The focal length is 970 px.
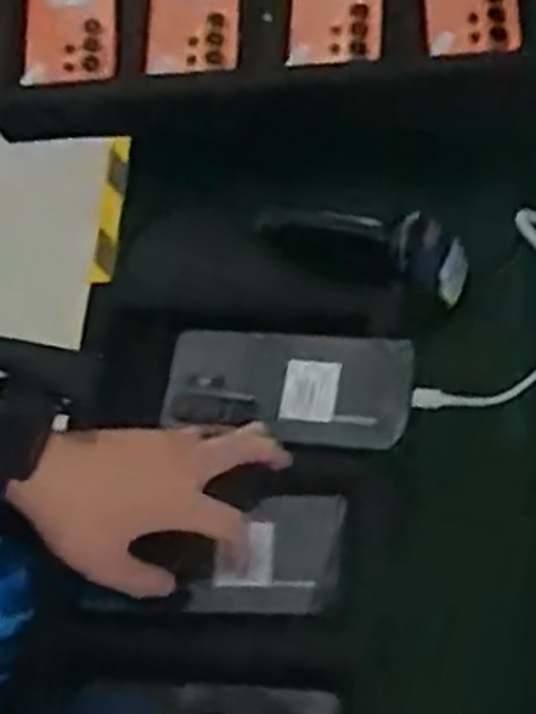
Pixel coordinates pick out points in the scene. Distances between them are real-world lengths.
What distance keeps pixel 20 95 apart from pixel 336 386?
395 millimetres

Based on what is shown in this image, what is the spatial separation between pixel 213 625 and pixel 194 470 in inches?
4.28

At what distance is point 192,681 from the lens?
2.009 feet

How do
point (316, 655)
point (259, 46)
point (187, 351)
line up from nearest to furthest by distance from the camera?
point (316, 655) < point (187, 351) < point (259, 46)

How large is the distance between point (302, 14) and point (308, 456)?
0.42 m

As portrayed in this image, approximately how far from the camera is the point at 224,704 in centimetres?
60.8

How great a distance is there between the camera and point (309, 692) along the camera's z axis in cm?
60.7

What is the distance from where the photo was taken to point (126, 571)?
0.57 meters

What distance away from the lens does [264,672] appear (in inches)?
24.12

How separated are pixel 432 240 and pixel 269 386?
197 mm

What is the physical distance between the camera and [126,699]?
60.9 centimetres

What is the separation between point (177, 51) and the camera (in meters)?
0.84

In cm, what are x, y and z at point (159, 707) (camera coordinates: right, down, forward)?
(-6.6, 21.6, 60.7)

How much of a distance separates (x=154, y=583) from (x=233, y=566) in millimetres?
65

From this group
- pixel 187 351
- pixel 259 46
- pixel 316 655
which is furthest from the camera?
pixel 259 46

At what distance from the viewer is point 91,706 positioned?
606 mm

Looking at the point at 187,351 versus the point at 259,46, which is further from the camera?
the point at 259,46

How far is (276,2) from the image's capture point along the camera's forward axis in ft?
2.81

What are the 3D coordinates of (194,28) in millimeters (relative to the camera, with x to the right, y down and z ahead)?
(-62, -284, 847)

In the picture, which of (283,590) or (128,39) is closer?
(283,590)

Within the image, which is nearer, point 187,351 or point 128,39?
point 187,351

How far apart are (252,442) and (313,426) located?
0.153ft

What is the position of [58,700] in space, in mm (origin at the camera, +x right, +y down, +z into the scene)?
(-127, 209, 604)
